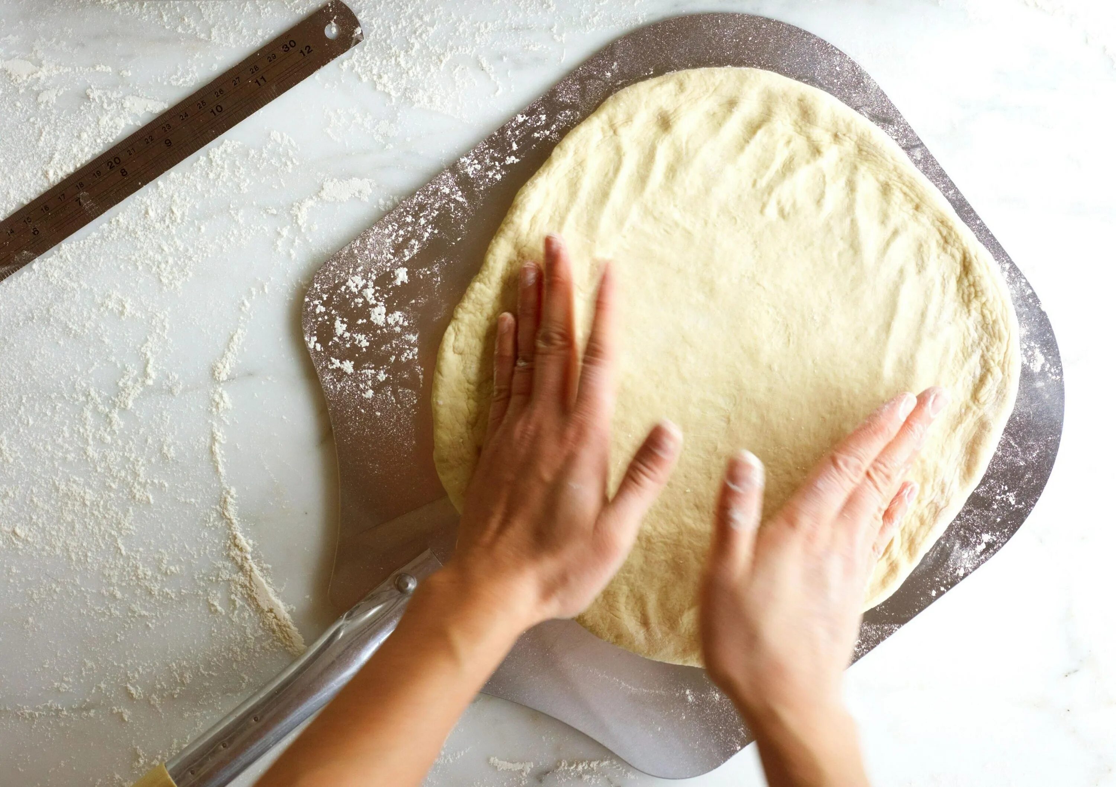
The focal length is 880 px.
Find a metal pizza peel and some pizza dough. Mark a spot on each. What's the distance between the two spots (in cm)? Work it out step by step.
Metal pizza peel: pixel (411, 503), depth: about 42.7 cm
Pizza dough: pixel (746, 314), depth: about 38.8 cm
Gap in the image plane: about 17.7 cm
Depth gap = 42.7 - 38.8 = 3.9 cm
Straight-line distance = sqrt(gap in the image plane^2 + depth gap^2) = sqrt(17.7^2 + 3.9^2) = 18.1 cm
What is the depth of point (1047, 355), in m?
0.42
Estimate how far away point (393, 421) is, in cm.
42.8
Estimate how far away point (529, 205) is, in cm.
40.5
